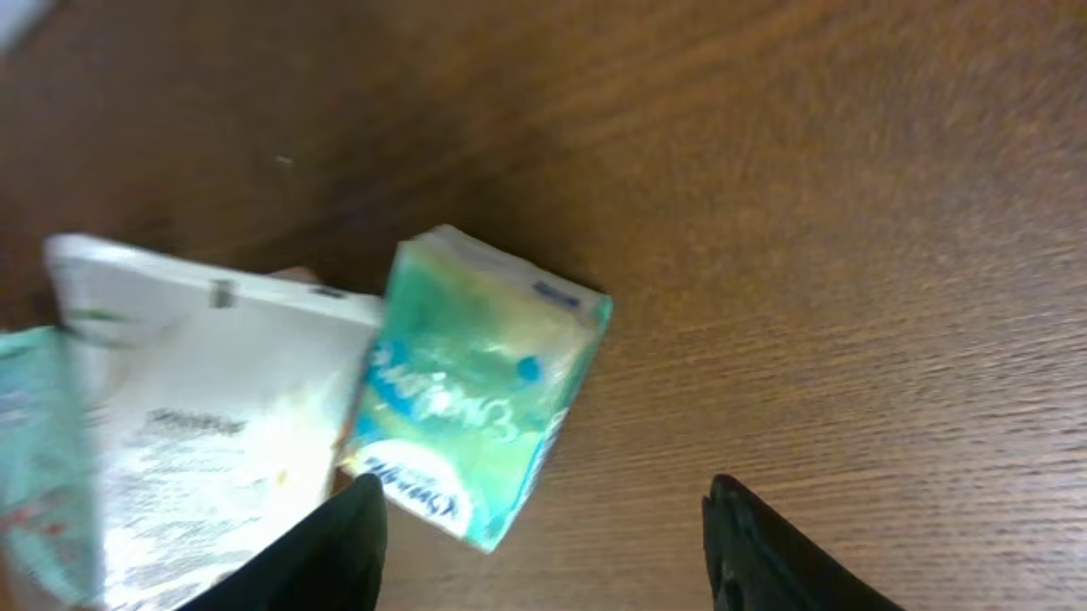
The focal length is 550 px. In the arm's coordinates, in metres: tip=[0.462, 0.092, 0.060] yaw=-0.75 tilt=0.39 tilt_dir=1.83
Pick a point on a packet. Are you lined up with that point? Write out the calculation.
Packet: pixel (484, 348)
Going straight down, the gripper lands at: (615, 379)
Error right in the picture ≈ -0.023 m
Error up in the picture ≈ 0.016 m
Picture right, in the arm's axes = (cos(yaw), sin(yaw)) = (cos(-0.75), sin(-0.75)) = (0.732, -0.682)
Picture up, in the arm's axes = (-sin(yaw), cos(yaw)) = (0.682, 0.732)
Move = error right × picture right + error up × picture up = -0.023 × (0.732, -0.682) + 0.016 × (0.682, 0.732) = (-0.006, 0.027) m
New position = tip + move = (0.462, 0.092) + (-0.006, 0.027) = (0.456, 0.119) m
Length of the move = √((-0.006)² + 0.027²) = 0.028 m
Lined up (within 0.02 m)? 0.028 ≥ 0.02, so no
